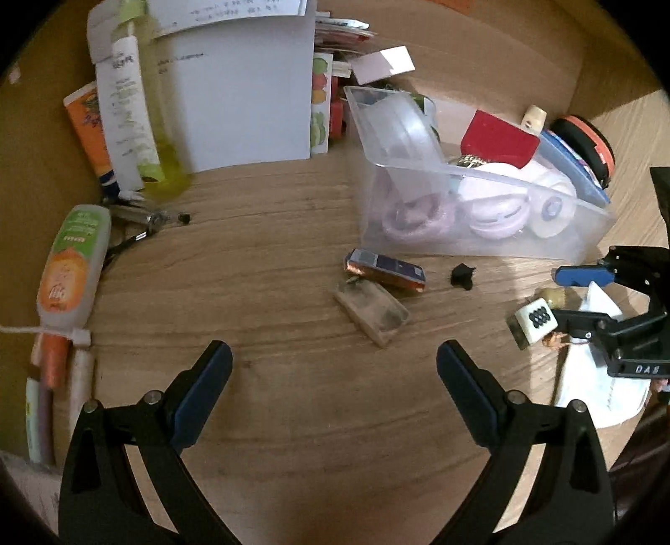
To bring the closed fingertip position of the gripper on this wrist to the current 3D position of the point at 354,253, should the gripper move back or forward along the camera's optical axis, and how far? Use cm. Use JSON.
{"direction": "forward", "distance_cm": 2.1}

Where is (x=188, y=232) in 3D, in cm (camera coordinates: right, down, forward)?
(-11.2, -3.2, 17.1)

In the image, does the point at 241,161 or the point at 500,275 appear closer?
the point at 500,275

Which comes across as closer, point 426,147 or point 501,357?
point 426,147

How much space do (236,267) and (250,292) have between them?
0.072 ft

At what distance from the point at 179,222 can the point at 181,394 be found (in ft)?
0.51

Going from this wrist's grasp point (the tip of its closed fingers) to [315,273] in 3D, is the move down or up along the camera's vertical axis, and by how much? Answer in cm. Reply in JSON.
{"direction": "up", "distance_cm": 3.5}

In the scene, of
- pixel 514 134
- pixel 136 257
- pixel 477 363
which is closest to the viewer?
pixel 477 363

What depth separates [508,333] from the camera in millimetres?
141

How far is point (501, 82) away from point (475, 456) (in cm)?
49.2

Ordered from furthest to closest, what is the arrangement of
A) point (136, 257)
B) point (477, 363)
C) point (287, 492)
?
point (136, 257), point (477, 363), point (287, 492)

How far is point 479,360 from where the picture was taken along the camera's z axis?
13.0 cm

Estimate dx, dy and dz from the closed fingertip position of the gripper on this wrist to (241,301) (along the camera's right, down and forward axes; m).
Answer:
(-0.055, -0.019, 0.013)

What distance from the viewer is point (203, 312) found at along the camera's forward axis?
0.14 metres

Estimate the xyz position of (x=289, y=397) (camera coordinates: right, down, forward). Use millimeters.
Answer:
(-23, 60, 115)

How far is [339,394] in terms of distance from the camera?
0.386 ft

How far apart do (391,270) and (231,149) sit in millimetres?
186

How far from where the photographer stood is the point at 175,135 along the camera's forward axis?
17.6 centimetres

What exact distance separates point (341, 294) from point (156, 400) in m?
0.11

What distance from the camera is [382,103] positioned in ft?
0.38

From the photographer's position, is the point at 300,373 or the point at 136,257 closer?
the point at 300,373

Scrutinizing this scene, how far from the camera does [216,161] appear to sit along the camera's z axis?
21.5 centimetres

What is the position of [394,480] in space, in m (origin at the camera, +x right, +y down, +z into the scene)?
(0.028, 0.099, 0.092)

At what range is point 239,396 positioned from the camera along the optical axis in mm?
112

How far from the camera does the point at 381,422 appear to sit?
11.0 centimetres

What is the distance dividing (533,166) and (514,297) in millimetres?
131

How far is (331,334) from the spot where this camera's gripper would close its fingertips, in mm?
6
